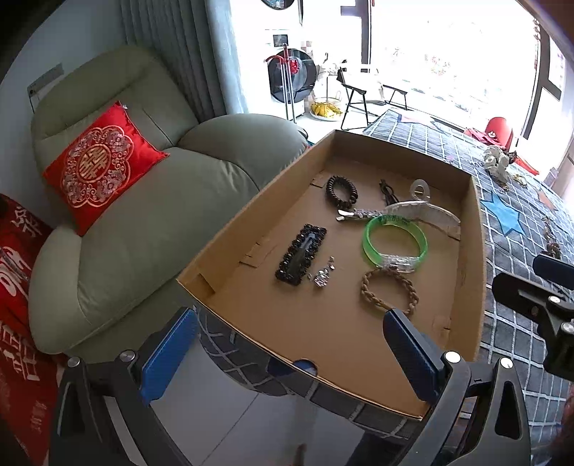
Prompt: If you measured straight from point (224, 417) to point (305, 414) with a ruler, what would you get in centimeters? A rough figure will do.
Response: 26 centimetres.

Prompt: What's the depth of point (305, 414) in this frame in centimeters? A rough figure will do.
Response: 51 centimetres.

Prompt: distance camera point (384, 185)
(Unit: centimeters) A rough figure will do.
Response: 30 centimetres.

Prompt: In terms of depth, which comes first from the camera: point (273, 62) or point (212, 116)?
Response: Point (212, 116).

